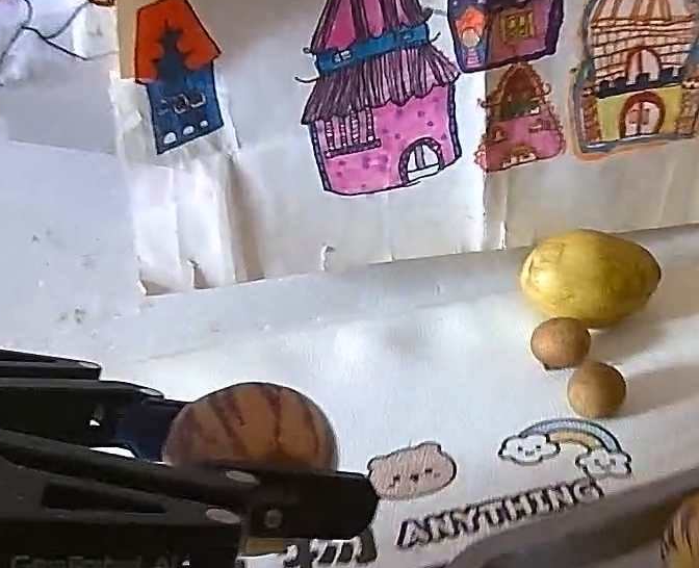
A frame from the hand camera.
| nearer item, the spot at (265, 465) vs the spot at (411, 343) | The spot at (265, 465) |
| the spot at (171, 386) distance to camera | 42.0 centimeters |
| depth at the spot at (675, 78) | 39.8 centimeters |
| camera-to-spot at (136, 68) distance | 37.2 centimeters |
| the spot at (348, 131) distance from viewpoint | 40.0 centimeters |
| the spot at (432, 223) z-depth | 41.9 centimeters |
